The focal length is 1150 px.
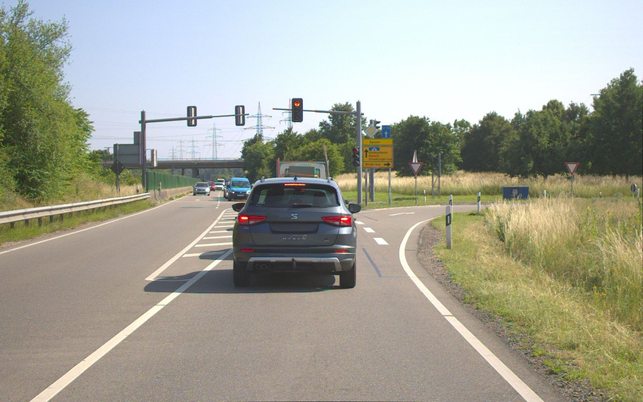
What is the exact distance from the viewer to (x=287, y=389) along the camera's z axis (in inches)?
330

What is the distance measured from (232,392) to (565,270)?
1335 centimetres

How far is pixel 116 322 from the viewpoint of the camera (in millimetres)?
12338

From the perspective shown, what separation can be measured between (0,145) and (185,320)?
97.2ft

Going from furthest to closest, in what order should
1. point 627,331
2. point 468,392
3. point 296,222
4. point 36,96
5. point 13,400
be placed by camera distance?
point 36,96 → point 296,222 → point 627,331 → point 468,392 → point 13,400

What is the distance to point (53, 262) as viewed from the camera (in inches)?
823

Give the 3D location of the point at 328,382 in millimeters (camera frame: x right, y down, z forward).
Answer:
(70, 1397, 8711)

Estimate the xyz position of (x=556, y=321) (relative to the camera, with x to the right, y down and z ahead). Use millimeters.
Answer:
(2560, 1339, 12406)

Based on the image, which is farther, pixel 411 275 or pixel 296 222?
pixel 411 275

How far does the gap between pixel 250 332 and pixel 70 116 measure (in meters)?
37.0

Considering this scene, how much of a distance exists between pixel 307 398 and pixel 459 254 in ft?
55.3

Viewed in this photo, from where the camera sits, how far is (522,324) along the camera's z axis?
504 inches

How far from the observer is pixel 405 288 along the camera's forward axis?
16750 millimetres

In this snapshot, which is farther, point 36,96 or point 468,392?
point 36,96

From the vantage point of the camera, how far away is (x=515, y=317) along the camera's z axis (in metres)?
13.4

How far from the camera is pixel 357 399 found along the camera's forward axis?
812 centimetres

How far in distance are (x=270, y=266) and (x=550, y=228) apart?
9812 mm

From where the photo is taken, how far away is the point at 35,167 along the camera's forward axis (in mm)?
46984

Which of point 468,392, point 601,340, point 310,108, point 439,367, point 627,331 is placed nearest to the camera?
point 468,392

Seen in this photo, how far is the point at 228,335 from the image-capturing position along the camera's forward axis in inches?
447

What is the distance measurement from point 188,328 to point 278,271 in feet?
14.7

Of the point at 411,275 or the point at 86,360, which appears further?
the point at 411,275

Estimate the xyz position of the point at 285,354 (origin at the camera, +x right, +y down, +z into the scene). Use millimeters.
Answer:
(-298, 1376, 10061)
